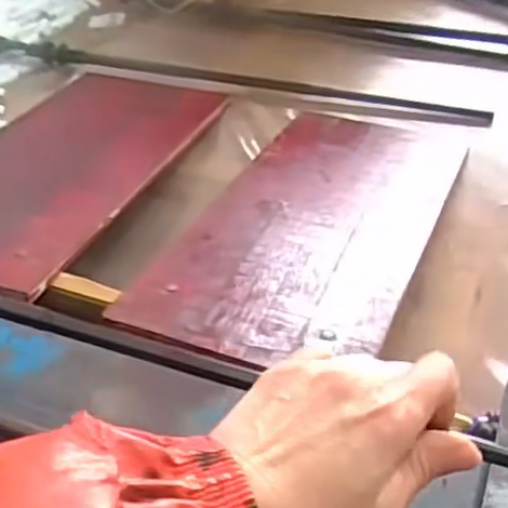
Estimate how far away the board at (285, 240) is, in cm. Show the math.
Opposite edges: (339, 118), (234, 359)
Actual span ≈ 20.2 cm
Apparent span = √((339 − 234)² + (359 − 118)²) = 263 px
Focal length ≈ 740 px
Depth = focal length × actual span / apparent span = 740 × 20.2 / 263 = 56.8 cm
